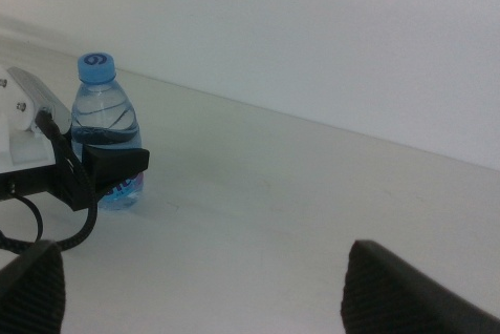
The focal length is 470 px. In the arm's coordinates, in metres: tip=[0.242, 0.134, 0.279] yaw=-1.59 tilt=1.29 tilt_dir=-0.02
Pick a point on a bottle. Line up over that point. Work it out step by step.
Bottle: at (105, 127)
Where the gripper would land: below the picture
Error right in the picture: about -0.077 m
Error up in the picture: about 0.270 m
Picture right, in the arm's axes = (cos(yaw), sin(yaw)) = (cos(-1.59), sin(-1.59)) = (-0.019, -1.000)
Picture up, in the arm's axes = (-sin(yaw), cos(yaw)) = (1.000, -0.019)
Move = error right * picture right + error up * picture up = -0.077 * (-0.019, -1.000) + 0.270 * (1.000, -0.019) = (0.271, 0.072) m
Goal = tip + move = (0.242, 0.134) + (0.271, 0.072) = (0.513, 0.206) m
Length of the move = sqrt(0.271^2 + 0.072^2) = 0.280 m
Lined up before the move (within 0.02 m)? 0.280 >= 0.02, so no
